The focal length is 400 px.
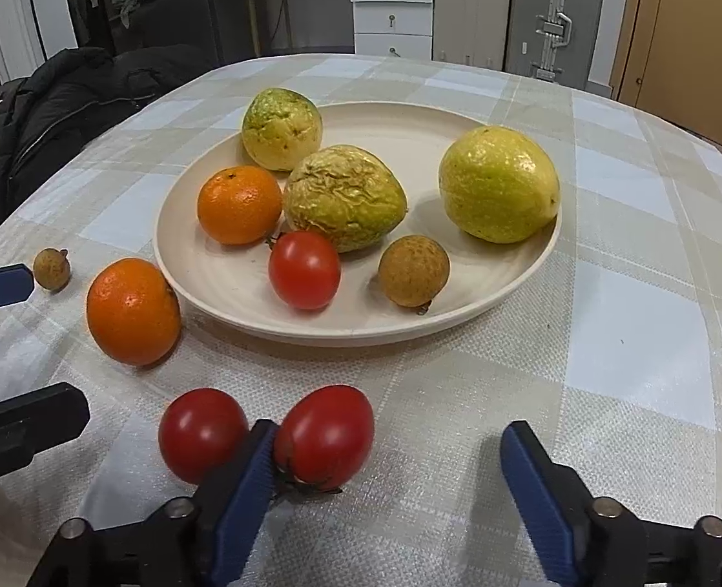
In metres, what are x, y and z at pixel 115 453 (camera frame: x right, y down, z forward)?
(-0.098, 0.059, 0.125)

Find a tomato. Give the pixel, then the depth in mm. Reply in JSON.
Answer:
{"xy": [304, 270], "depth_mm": 147}

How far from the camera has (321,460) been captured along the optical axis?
98 millimetres

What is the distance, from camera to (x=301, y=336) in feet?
0.411

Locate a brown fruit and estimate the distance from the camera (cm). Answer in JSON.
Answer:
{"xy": [414, 270], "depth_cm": 14.5}

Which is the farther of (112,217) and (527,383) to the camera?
(112,217)

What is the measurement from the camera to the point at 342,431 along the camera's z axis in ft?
0.334

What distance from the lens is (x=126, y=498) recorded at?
11.2cm

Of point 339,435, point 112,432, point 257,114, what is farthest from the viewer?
point 257,114

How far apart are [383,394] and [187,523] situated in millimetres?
86

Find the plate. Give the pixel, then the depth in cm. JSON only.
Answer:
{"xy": [219, 285], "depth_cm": 17.2}

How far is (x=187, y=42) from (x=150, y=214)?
8.839 ft

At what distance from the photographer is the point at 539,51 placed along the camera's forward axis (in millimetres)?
1589

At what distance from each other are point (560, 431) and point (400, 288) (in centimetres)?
7.9

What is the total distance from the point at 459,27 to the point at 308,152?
1.967 m

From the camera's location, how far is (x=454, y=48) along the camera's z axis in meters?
1.728

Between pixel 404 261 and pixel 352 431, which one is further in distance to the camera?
pixel 404 261

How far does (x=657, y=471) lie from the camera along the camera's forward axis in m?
0.104

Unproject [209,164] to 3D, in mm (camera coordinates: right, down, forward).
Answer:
(-91, -78, 217)

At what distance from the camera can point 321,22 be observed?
238.3cm
